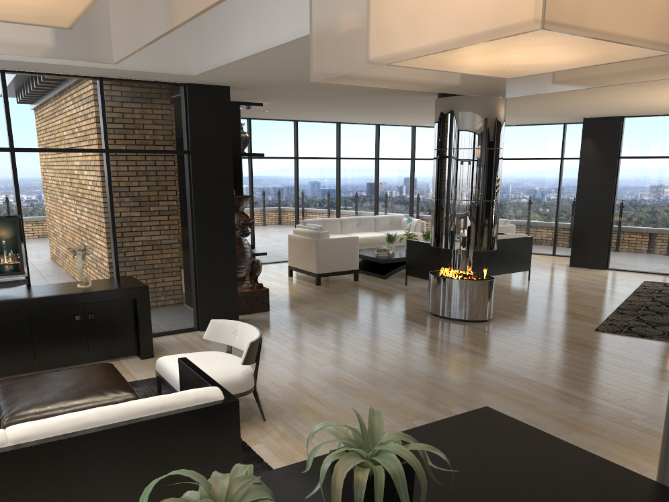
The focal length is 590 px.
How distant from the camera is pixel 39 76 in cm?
583

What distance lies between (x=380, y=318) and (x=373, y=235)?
4650mm

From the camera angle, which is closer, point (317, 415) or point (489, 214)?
point (317, 415)

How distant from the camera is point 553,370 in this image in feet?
18.1

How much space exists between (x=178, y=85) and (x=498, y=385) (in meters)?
4.51

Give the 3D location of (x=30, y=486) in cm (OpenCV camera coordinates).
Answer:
(-128, 99, 243)

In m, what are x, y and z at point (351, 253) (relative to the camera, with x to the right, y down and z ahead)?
(0.29, 0.05, 9.84)

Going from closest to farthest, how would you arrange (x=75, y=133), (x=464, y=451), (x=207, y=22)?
(x=464, y=451)
(x=207, y=22)
(x=75, y=133)

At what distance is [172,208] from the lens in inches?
262

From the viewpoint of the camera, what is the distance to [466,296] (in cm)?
724

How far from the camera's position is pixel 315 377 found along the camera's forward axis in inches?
211

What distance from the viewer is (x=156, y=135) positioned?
648cm

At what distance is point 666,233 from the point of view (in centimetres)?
1049

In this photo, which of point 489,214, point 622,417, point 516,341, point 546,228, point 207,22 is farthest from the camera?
point 546,228

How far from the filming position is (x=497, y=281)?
390 inches

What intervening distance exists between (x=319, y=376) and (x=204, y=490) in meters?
4.25

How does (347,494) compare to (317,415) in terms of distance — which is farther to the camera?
(317,415)

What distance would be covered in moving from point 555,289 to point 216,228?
544cm

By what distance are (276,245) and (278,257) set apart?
0.24 meters

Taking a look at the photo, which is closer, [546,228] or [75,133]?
[75,133]

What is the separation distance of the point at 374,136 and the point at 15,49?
12185 millimetres

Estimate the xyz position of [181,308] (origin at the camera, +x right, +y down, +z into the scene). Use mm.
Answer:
(-1762, 668, 6827)

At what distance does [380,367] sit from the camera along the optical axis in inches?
221
